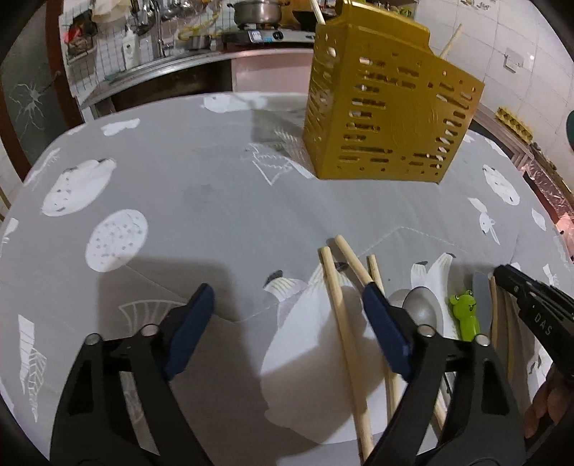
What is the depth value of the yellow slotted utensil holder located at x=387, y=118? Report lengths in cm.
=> around 14.6 centimeters
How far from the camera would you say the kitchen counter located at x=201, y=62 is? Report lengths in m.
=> around 0.615 meters
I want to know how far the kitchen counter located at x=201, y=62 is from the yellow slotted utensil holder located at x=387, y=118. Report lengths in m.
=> around 0.820 meters
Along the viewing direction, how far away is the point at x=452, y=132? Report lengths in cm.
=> around 15.6 centimeters
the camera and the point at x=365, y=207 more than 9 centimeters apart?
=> yes
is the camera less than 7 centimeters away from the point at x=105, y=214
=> no
